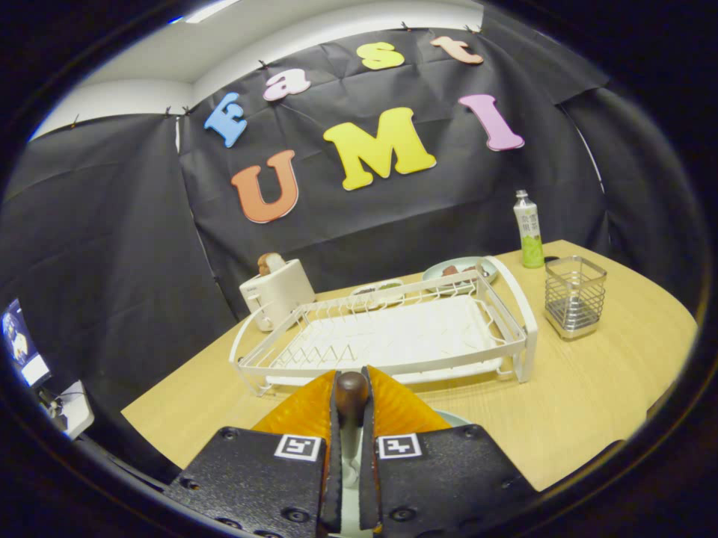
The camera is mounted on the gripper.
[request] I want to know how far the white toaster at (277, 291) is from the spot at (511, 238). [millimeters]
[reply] 806 mm
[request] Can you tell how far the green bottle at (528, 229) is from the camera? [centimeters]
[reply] 46.0 cm
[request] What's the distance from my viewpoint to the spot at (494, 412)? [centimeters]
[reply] 16.6 cm
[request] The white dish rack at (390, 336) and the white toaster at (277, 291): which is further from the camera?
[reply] The white toaster
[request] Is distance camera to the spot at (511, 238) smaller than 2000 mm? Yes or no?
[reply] Yes
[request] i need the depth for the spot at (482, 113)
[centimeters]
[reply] 61.9 cm
